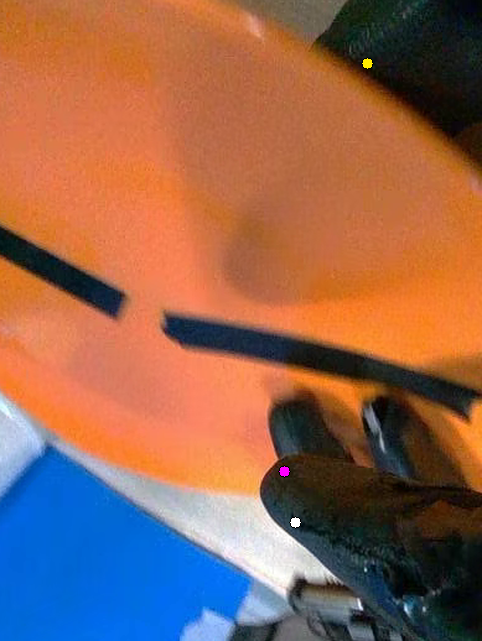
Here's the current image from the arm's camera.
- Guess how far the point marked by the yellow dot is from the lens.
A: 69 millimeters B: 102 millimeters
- A
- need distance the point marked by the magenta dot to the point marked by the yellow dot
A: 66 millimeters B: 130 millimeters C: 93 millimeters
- A
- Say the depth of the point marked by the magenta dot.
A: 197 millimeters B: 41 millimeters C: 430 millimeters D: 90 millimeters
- D
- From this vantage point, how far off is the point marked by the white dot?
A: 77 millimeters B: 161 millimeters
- A
